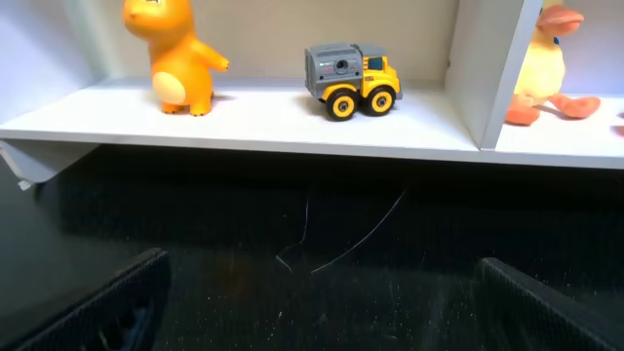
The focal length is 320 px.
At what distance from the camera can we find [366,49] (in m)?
0.323

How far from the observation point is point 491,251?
29.6 centimetres

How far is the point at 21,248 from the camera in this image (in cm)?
32.6

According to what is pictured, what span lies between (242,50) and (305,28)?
0.099 m

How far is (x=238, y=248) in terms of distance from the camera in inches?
12.35

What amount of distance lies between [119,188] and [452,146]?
15.72 inches

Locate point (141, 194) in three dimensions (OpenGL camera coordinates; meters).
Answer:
(-0.206, -0.023, -0.396)

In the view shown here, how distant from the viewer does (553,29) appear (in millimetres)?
297

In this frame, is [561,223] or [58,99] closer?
[561,223]

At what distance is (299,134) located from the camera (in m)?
0.314

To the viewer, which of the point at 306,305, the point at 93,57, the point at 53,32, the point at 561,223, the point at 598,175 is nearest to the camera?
the point at 306,305

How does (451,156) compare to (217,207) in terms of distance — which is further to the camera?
(217,207)

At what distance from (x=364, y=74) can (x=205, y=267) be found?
0.802 ft

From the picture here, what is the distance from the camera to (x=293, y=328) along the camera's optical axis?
0.790ft

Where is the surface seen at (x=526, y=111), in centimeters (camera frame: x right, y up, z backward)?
(21.4, 6.3, -30.3)

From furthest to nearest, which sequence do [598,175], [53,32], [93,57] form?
[93,57]
[53,32]
[598,175]

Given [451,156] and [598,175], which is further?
[598,175]

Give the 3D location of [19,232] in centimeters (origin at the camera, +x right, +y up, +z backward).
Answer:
(-31.8, -6.3, -34.7)

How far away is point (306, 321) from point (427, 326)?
0.092 meters

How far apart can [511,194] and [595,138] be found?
0.099 metres

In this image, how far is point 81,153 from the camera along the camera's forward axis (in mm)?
477

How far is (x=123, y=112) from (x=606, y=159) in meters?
0.495

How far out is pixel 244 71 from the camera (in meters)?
0.476
